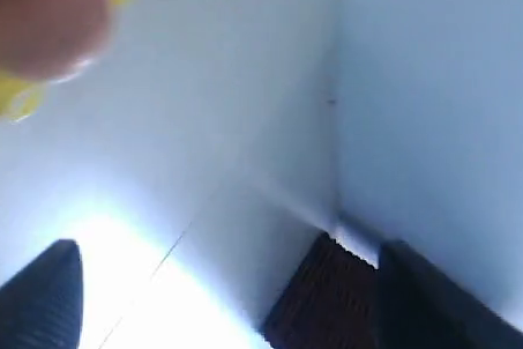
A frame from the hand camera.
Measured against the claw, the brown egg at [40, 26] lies left.
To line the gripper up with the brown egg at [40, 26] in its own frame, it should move 5.8 centimetres to the left and 4.1 centimetres up.
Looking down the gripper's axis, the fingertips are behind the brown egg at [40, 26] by 6.9 centimetres.
